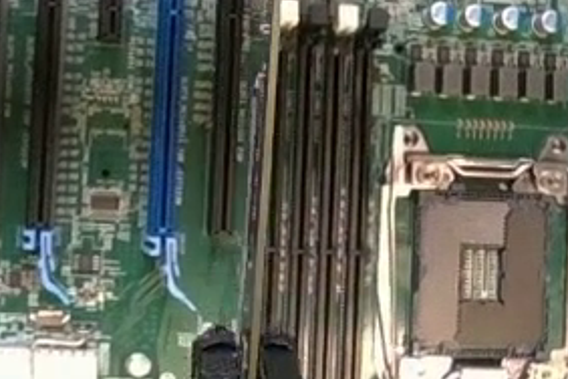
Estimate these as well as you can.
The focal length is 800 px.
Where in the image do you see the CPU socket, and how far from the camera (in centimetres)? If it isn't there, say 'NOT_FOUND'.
(486, 255), 28.4cm
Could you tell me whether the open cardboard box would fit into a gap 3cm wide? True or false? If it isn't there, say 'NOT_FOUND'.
NOT_FOUND
